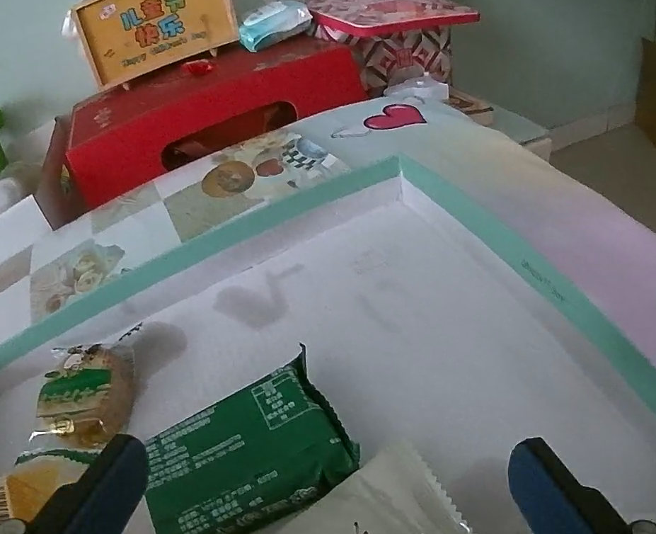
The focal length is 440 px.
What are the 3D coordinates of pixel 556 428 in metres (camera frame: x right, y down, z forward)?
(0.084, 0.057, 0.136)

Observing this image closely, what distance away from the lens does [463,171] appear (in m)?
0.278

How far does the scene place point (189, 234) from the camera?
27.7 centimetres

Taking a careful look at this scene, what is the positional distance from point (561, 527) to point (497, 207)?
0.204 m

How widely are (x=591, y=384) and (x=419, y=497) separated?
0.084m

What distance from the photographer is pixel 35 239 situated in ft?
1.105

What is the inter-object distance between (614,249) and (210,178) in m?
0.279

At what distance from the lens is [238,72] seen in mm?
435

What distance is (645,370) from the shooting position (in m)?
0.119

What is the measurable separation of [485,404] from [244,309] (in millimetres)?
122

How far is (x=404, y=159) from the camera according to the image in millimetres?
236

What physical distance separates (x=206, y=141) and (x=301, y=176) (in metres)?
0.178

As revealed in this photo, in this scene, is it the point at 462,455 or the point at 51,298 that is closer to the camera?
the point at 462,455

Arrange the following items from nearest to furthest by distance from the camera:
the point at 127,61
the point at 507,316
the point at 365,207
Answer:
the point at 507,316
the point at 365,207
the point at 127,61

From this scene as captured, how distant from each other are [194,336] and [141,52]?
44.7 cm

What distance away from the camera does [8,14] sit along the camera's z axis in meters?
0.413

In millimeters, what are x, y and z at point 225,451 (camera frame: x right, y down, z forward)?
(-34, 60, 131)

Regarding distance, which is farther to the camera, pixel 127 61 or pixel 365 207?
pixel 127 61

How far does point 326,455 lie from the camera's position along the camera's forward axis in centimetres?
12.7

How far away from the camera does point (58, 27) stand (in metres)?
0.465

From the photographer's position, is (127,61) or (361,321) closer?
(361,321)

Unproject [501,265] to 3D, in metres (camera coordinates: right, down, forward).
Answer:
(0.078, -0.002, 0.186)

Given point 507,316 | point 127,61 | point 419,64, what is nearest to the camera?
point 507,316
